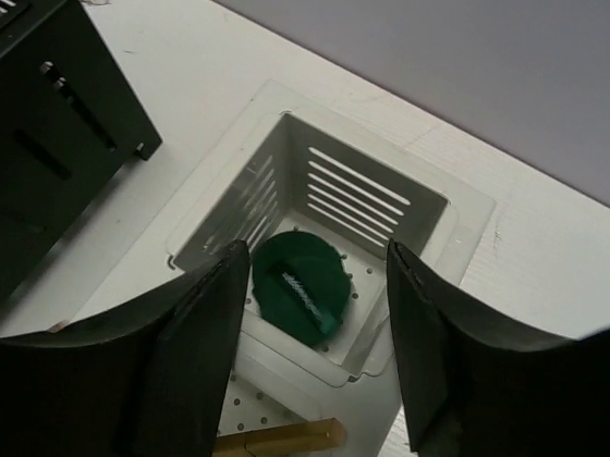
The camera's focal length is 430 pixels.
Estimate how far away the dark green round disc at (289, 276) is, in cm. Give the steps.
Actual size ≈ 5.6 cm
Edges: (254, 254), (343, 310)
Size in pixels = √((343 − 254)² + (310 − 254)²) = 105 px
Distance = focal length × actual size / size in pixels = 430 × 5.6 / 105 = 22.9 cm
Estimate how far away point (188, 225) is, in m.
0.152
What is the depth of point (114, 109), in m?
0.249
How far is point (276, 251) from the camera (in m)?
0.229
